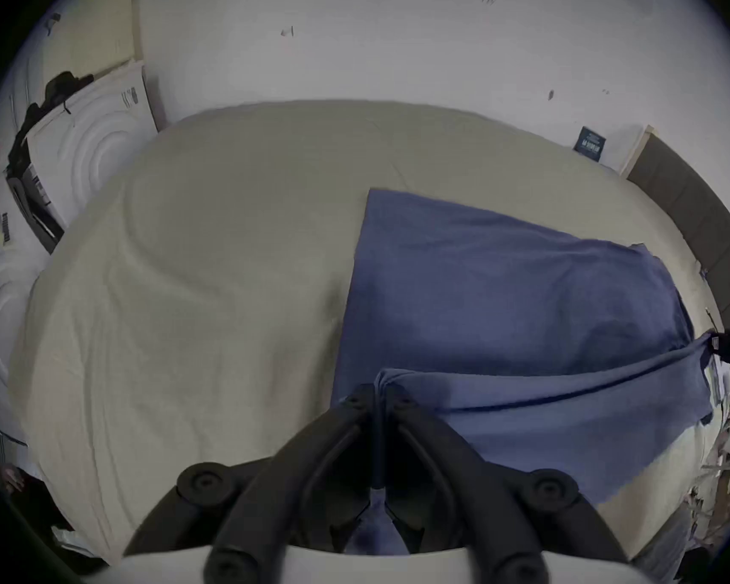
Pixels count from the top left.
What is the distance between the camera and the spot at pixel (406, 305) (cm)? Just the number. 19.2
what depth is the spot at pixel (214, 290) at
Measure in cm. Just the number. 19.3
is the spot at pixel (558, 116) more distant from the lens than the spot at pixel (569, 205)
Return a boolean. True
